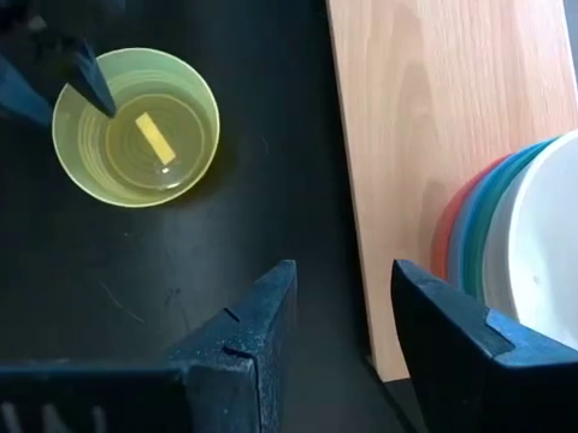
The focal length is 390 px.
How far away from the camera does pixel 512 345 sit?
0.198ft

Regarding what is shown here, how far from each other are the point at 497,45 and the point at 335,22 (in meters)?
0.14

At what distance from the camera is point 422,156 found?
302mm

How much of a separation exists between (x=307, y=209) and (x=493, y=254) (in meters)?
0.19

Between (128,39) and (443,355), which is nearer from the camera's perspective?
(443,355)

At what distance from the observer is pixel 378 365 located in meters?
0.29

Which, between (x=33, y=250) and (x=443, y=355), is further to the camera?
(x=33, y=250)

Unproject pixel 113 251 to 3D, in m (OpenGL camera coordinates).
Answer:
(-0.144, -0.029, -0.333)

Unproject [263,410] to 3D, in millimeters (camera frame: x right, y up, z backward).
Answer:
(-4, -30, -61)

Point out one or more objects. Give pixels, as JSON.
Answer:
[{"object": "stacked bowls", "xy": [559, 265]}]

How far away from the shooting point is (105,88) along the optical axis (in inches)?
11.35

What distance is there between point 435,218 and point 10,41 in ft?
1.01

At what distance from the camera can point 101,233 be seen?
33.4 cm

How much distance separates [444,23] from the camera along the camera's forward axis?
31.1cm

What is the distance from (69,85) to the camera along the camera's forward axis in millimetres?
297

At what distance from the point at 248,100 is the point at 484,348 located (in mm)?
317

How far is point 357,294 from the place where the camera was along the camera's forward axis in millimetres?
338
